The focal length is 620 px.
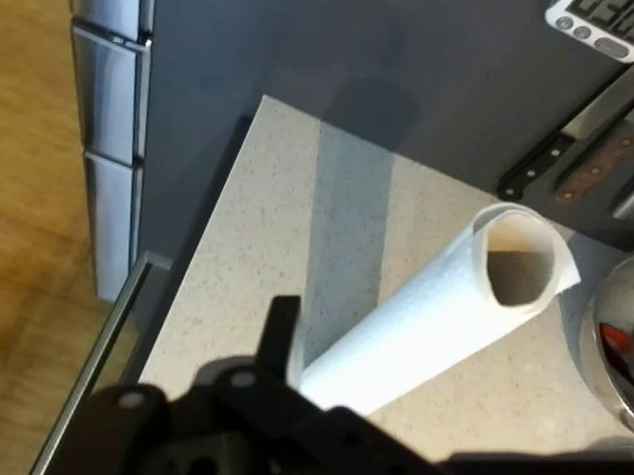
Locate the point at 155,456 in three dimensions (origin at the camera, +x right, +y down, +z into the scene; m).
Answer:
(-0.025, 0.035, 0.098)

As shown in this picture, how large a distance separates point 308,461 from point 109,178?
86.5 cm

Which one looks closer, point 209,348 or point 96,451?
point 96,451

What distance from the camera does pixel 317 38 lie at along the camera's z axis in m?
0.545

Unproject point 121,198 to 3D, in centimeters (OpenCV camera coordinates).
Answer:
(-29.1, -5.7, 93.9)

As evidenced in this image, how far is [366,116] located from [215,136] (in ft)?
0.637

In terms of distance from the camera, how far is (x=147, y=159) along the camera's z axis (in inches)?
31.71

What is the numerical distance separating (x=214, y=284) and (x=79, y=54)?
334 millimetres

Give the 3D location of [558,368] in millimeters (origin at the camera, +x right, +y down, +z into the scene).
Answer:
(231, 126, 575)

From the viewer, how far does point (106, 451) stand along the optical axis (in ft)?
0.314

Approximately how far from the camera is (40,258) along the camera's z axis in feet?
4.585

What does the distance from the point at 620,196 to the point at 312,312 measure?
1.062ft

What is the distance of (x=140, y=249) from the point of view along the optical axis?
107.4 centimetres

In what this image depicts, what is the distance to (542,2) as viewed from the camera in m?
0.449

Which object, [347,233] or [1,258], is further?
[1,258]

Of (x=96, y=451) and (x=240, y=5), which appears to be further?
(x=240, y=5)

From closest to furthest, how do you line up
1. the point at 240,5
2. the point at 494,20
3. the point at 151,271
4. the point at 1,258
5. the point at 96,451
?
the point at 96,451, the point at 494,20, the point at 240,5, the point at 151,271, the point at 1,258

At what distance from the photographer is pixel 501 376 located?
554mm

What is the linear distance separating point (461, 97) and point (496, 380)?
0.850 feet

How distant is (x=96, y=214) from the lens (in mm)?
1021

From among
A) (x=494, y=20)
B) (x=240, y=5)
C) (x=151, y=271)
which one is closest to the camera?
(x=494, y=20)

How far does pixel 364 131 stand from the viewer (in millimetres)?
624

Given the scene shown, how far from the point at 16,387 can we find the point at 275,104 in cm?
96.8
